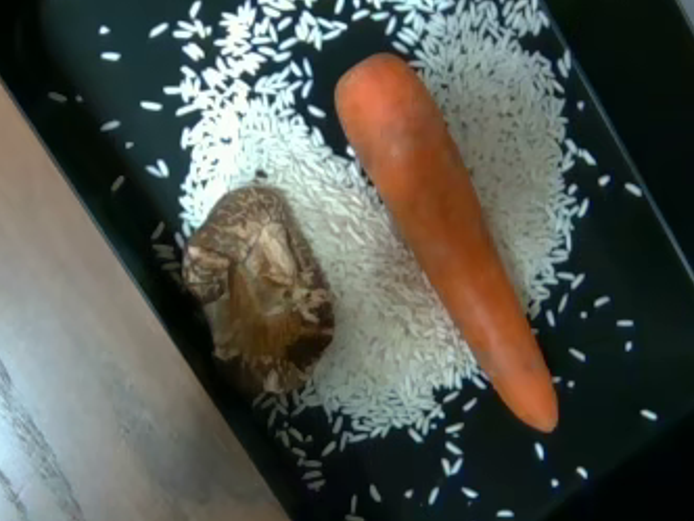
**Test: the carrot at (394, 120) width greater than 1 cm? Answer yes or no.**
Yes.

**Length of the carrot at (394, 120) (longest side)? Measure in centimeters. Roughly is fine.**
It's about 14 cm long.

**Give me the range from the camera to the carrot at (394, 120). Measure in centimeters. Roughly is fine.**
Depth: 21 cm.

